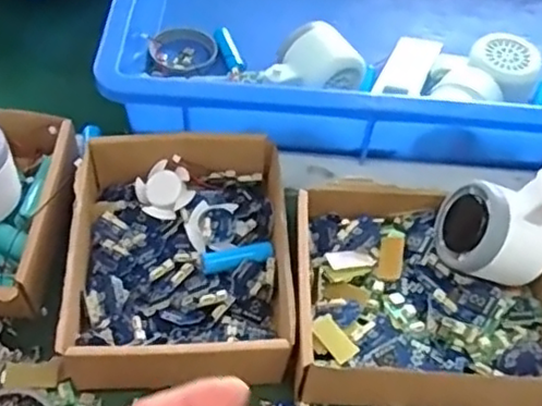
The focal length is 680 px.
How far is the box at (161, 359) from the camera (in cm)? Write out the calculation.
Opposite edges: (174, 134), (174, 385)
Physical span ~ 16.8 cm
Span in the image = 385 - 134 = 251 px
Distance from the camera = focal length * physical span / span in the image = 680 * 16.8 / 251 = 45.5 cm
